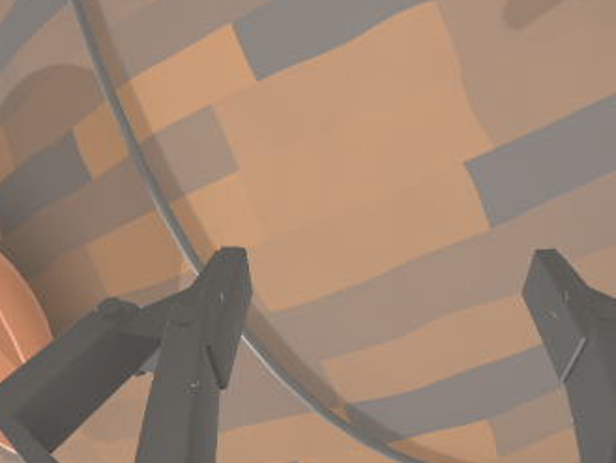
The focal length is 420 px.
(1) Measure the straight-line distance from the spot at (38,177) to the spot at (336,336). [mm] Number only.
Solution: 143
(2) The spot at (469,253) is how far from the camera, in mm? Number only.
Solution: 125
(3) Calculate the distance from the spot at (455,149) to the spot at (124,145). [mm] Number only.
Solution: 116
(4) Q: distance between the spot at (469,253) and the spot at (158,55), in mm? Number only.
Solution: 124
